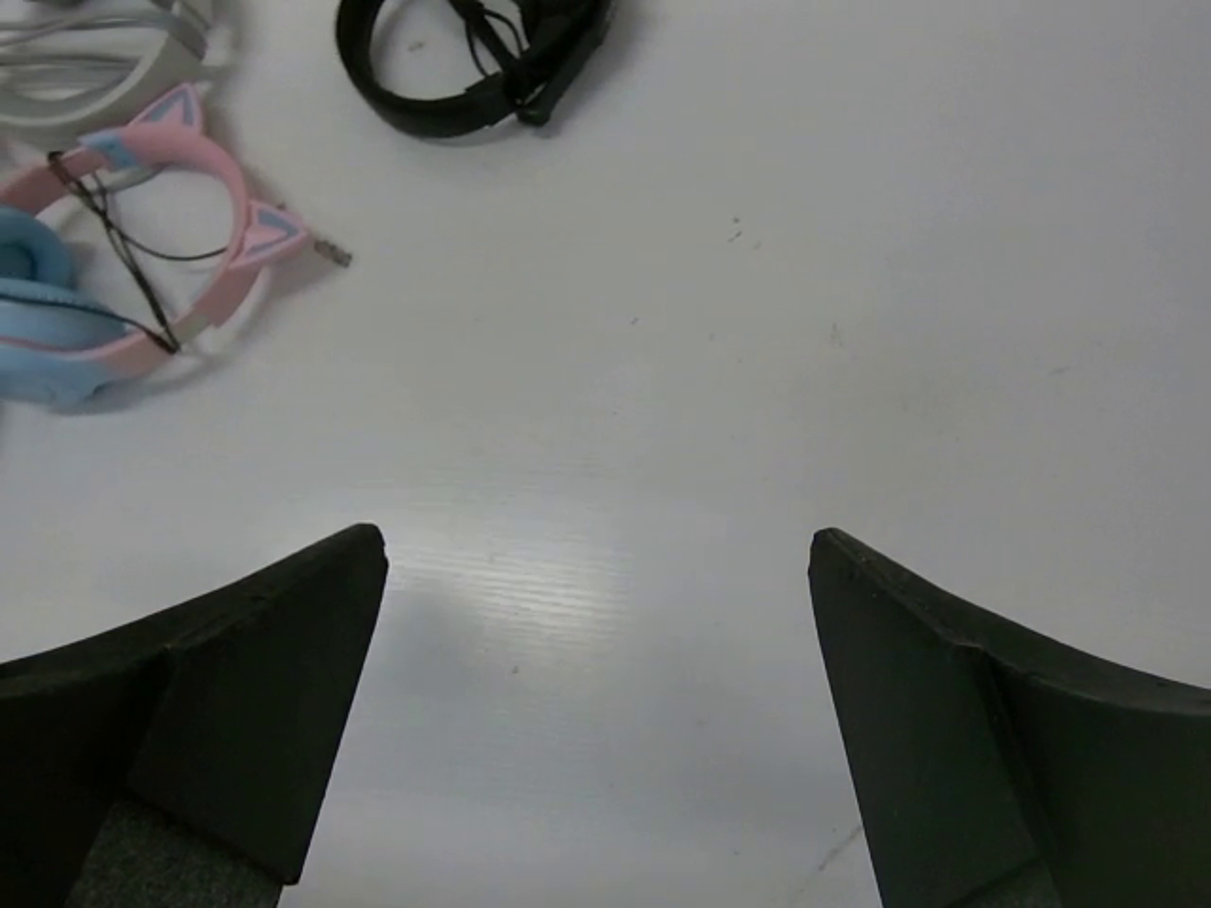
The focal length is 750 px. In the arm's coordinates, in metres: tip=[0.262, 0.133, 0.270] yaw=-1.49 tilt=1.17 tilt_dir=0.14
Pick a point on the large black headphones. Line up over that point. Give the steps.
Large black headphones: pixel (564, 29)
Going straight down, the gripper lands at: (684, 627)
Gap right in the picture ≈ -0.063 m
Gap up in the picture ≈ 0.354 m
Picture right, in the arm's axes = (cos(yaw), sin(yaw)) = (cos(-1.49), sin(-1.49)) = (0.081, -0.997)
Picture up, in the arm's axes = (-sin(yaw), cos(yaw)) = (0.997, 0.081)
Move = gap right × picture right + gap up × picture up = -0.063 × (0.081, -0.997) + 0.354 × (0.997, 0.081) = (0.348, 0.091) m
New position = tip + move = (0.262, 0.133) + (0.348, 0.091) = (0.610, 0.224) m
Length of the move = √(0.348² + 0.091²) = 0.360 m
Already lined up (within 0.02 m)? 0.360 ≥ 0.02, so no
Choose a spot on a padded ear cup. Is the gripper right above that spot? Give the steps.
Padded ear cup: pixel (48, 316)
Going straight down, the gripper lands at: (684, 627)
Gap right in the picture ≈ -0.348 m
Gap up in the picture ≈ 0.165 m
Picture right, in the arm's axes = (cos(yaw), sin(yaw)) = (cos(-1.49), sin(-1.49)) = (0.081, -0.997)
Picture up, in the arm's axes = (-sin(yaw), cos(yaw)) = (0.997, 0.081)
Move = gap right × picture right + gap up × picture up = -0.348 × (0.081, -0.997) + 0.165 × (0.997, 0.081) = (0.136, 0.360) m
New position = tip + move = (0.262, 0.133) + (0.136, 0.360) = (0.398, 0.493) m
Length of the move = √(0.136² + 0.360²) = 0.385 m
Lined up (within 0.02 m)? 0.385 ≥ 0.02, so no
